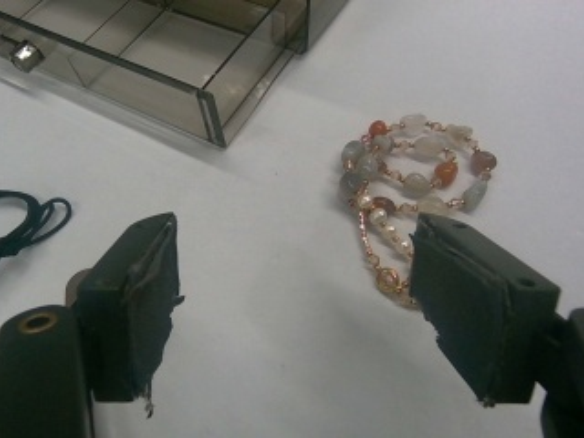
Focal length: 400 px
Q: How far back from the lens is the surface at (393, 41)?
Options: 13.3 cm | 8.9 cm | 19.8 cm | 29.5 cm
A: 19.8 cm
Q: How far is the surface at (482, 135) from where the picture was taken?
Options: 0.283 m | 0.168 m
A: 0.168 m
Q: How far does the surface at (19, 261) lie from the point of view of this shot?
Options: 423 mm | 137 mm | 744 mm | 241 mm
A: 137 mm
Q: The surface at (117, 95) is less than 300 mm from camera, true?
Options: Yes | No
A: Yes
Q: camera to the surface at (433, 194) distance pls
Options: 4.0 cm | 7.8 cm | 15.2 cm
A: 15.2 cm
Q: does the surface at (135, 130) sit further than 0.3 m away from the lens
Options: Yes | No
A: No
